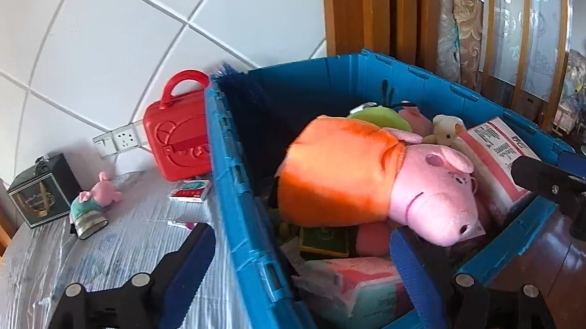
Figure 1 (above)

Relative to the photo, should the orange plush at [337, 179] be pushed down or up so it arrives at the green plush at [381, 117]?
Up

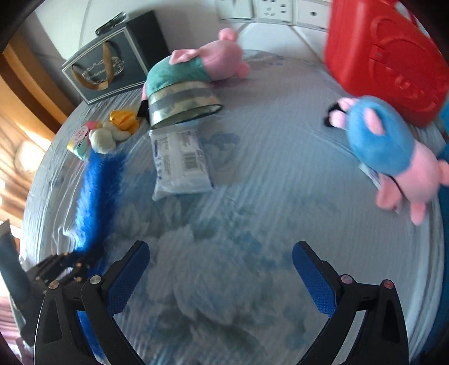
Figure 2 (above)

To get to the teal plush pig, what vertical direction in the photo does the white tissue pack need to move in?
Up

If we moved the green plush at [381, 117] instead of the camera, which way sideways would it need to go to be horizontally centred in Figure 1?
Left

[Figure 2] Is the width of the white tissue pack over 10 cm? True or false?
False

